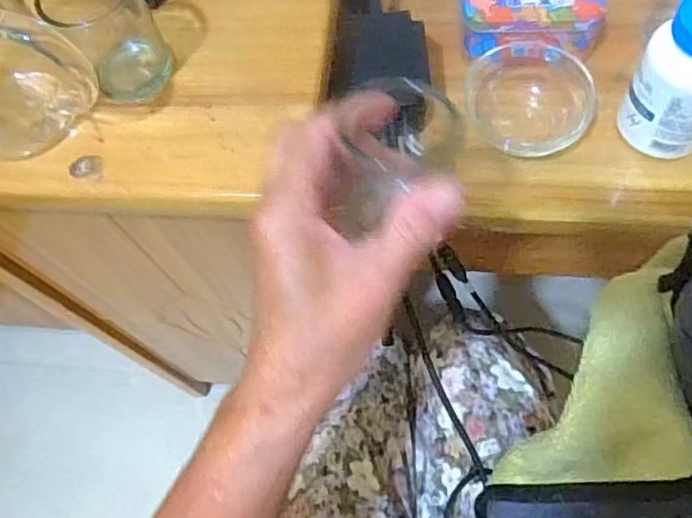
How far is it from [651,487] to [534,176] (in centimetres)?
23.5

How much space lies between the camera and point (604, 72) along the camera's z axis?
1.540 ft

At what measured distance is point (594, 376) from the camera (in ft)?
0.883

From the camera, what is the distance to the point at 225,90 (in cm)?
37.5

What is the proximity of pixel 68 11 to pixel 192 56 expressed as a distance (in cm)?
10.1

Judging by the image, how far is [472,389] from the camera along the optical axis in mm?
558

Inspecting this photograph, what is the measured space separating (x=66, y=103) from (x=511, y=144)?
0.294 metres

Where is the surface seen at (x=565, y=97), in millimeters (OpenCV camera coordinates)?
(158, -117, 439)

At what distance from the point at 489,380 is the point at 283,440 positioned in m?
0.325

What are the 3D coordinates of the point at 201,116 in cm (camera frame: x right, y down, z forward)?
(-8.5, -8.5, 36.8)

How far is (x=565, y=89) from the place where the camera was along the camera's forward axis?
438 mm

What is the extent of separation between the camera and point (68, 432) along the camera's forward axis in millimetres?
1179

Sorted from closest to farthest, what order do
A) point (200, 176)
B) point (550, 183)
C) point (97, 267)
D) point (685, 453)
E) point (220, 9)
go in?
point (685, 453) < point (200, 176) < point (220, 9) < point (550, 183) < point (97, 267)

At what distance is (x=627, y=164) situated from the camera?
1.432ft

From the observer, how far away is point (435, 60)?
1.595 ft

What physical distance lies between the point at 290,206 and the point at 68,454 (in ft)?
3.586

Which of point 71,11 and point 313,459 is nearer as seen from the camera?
point 71,11

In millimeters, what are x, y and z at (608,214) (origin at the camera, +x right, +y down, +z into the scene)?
(185, -32, 437)

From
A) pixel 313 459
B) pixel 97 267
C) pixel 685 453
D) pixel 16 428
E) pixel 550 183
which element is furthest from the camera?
pixel 16 428

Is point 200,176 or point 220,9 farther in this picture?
point 220,9

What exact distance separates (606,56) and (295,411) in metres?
0.379

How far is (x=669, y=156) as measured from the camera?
0.424m

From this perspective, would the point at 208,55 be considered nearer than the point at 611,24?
Yes
